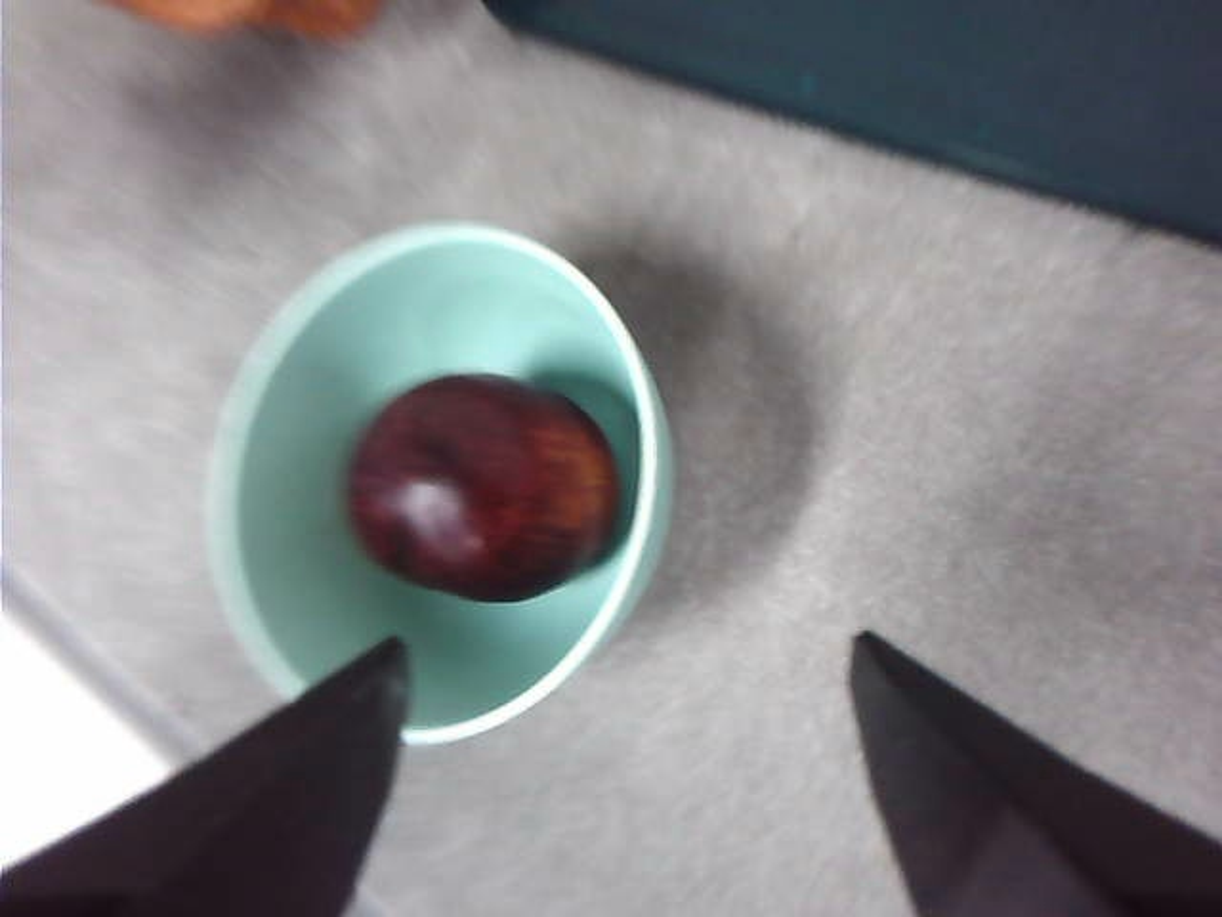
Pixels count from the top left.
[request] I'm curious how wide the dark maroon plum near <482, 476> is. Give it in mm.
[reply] 66 millimeters
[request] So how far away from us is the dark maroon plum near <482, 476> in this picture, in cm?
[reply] 19.8 centimeters
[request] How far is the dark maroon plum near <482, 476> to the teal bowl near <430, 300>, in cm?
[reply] 5.5 centimeters
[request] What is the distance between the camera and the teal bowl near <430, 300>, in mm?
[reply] 224 millimeters
